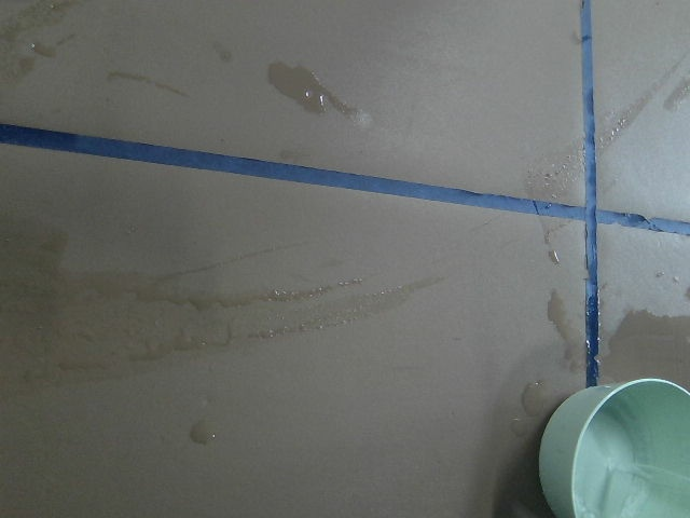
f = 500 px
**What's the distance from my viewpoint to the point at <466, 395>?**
About 31.9 centimetres.

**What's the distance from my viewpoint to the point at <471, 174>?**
About 33.6 centimetres.

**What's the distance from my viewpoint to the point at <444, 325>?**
About 32.0 centimetres.

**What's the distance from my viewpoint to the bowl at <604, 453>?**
About 34.1 centimetres.

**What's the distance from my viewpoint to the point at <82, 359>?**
About 25.6 centimetres.

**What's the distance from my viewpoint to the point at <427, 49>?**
About 33.6 centimetres.

